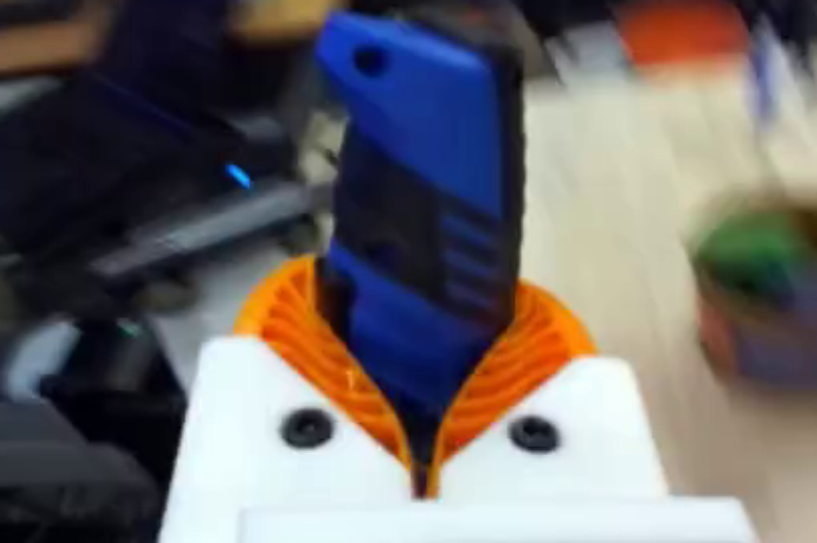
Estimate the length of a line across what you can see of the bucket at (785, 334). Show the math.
True span ≈ 13.9 cm
Opposite edges: (799, 198), (799, 387)
Span in the image = 387 - 198 = 189 px
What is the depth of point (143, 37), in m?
0.984
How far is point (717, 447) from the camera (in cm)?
51.5
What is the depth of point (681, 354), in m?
0.576
